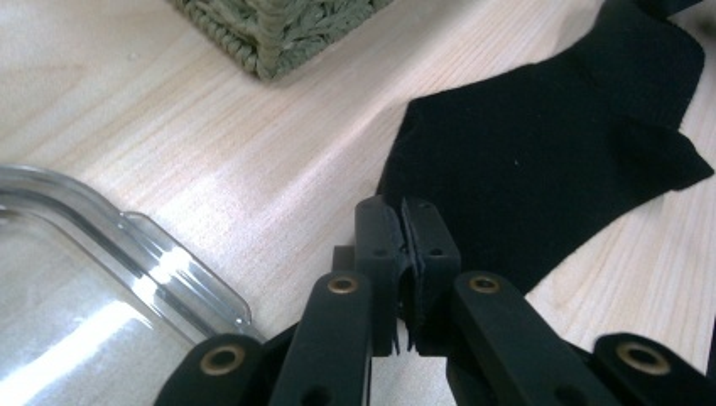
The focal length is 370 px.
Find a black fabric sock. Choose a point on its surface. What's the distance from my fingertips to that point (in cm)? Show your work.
Where the fingertips would meet: pixel (389, 227), depth ≈ 11.4 cm
Black fabric sock: pixel (537, 149), depth ≈ 15.5 cm
Ahead = object depth - fingertip depth = 15.5 - 11.4 = 4.1 cm
Right of the fingertips ≈ 6.6 cm
Down from the fingertips ≈ -3.0 cm
Total distance = √(ahead² + right² + down²) = √(4.1² + 6.6² + (-3.0)²) = 8.3 cm
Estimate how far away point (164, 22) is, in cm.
12.1
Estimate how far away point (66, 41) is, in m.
0.108
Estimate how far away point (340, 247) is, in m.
0.099
